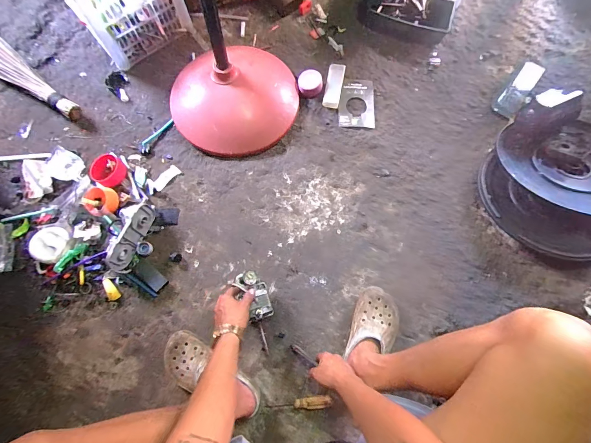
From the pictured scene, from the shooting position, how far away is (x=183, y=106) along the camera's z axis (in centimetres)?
93.1

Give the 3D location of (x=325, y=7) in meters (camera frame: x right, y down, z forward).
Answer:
(0.107, -0.756, 1.075)

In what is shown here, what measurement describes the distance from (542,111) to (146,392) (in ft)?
4.15

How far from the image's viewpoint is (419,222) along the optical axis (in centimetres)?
88.3

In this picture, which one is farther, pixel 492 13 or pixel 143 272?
pixel 492 13

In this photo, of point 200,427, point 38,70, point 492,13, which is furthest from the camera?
point 492,13

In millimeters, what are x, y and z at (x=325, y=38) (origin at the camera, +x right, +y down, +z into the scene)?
(105, -630, 1047)

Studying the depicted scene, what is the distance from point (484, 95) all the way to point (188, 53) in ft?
3.25

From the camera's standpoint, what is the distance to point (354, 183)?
0.92 metres

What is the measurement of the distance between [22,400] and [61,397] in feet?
0.24

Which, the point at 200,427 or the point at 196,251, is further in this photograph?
the point at 196,251

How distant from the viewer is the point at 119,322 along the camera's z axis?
73.5 centimetres

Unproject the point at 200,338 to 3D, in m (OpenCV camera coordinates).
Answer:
(-0.231, 0.286, 0.742)

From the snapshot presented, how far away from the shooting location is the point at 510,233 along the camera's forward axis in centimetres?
81.0

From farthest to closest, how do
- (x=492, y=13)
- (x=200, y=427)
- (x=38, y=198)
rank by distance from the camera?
(x=492, y=13)
(x=38, y=198)
(x=200, y=427)

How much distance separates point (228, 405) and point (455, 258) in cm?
68.0

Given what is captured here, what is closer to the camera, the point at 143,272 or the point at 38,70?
the point at 143,272

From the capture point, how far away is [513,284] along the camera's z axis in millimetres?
818

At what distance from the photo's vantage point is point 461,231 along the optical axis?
0.86 m

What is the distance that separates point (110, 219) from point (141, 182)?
0.14m

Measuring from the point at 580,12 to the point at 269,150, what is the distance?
1.28 metres

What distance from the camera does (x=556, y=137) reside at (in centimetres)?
90.6

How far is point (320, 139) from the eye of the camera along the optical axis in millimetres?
953
